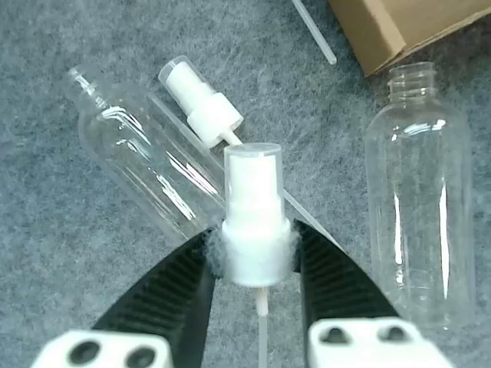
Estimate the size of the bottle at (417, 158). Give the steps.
Actual span ≈ 13.5 cm
Edges: (414, 64), (425, 327)
Span in pixels = sqrt((425 - 414)^2 + (327 - 64)^2) = 263 px
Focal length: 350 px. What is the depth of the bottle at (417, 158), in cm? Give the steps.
Depth = focal length * actual span / span in pixels = 350 * 13.5 / 263 = 18.0 cm
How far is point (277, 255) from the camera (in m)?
0.12
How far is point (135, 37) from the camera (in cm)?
17.5
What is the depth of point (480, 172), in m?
0.17
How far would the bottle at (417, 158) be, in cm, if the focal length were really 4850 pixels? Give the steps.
Depth = focal length * actual span / span in pixels = 4850 * 13.5 / 263 = 249.0 cm
